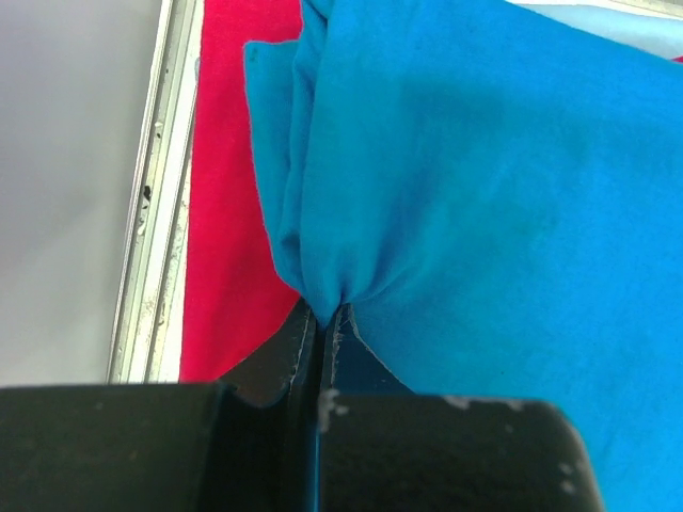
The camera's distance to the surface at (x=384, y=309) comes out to 15.7 centimetres.
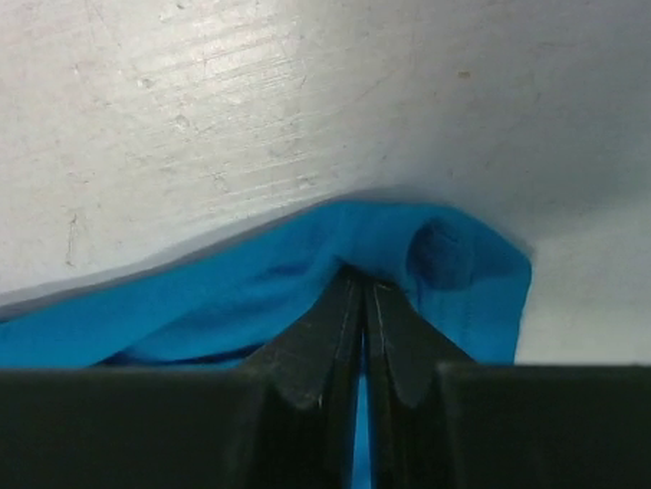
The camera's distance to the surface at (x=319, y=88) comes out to 11.4 centimetres.
